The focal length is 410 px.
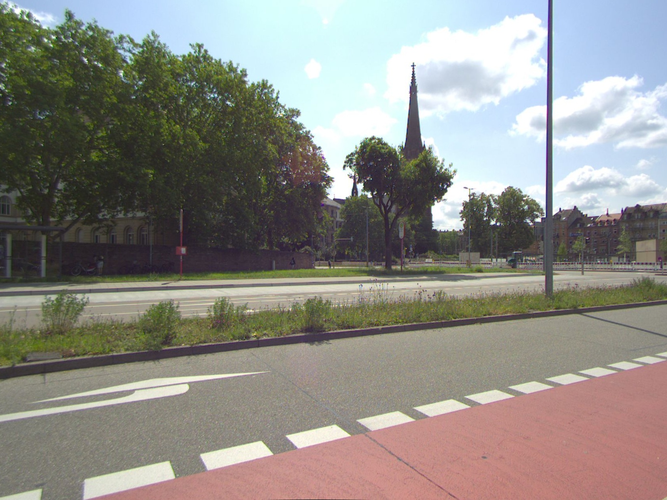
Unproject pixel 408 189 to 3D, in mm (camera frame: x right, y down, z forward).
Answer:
(6011, -4694, 33405)

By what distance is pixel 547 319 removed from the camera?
9.26 meters

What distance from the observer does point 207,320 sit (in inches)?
284

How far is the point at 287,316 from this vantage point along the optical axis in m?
7.99

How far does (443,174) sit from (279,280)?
1855 centimetres

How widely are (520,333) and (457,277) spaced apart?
19833 mm

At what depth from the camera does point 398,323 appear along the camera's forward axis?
7920mm

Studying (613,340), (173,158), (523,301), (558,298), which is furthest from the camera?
(173,158)

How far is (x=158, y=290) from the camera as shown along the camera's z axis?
54.7ft

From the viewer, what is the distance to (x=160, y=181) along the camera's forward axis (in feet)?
89.2

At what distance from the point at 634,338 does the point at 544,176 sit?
20.1 feet

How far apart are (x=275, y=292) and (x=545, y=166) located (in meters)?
10.4

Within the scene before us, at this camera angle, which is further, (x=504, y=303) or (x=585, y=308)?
(x=585, y=308)

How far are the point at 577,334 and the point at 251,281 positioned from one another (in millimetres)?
15309

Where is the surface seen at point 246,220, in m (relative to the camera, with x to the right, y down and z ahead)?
(-8.01, -2.64, 37.48)

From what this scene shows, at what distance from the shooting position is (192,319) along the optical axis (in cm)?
746

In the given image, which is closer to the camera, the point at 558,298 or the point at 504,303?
the point at 504,303

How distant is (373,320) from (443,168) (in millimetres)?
28399

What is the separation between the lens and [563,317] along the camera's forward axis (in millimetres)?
9701

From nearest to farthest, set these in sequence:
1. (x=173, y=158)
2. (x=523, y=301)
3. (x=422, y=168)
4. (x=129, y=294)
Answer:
(x=523, y=301) → (x=129, y=294) → (x=173, y=158) → (x=422, y=168)

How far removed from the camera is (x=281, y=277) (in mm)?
22316

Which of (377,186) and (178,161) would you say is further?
(377,186)

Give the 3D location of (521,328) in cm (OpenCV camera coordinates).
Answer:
(371, 148, 822)
